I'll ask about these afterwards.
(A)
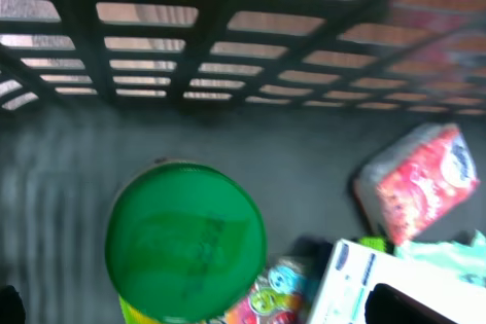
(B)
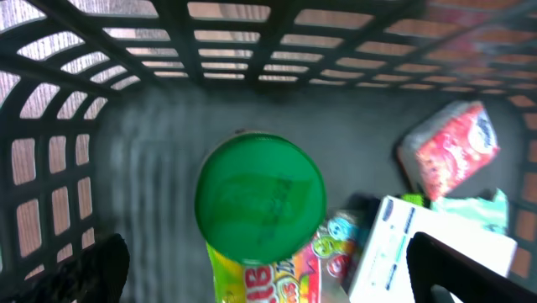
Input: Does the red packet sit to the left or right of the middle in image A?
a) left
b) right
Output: b
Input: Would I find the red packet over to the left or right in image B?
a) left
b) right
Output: b
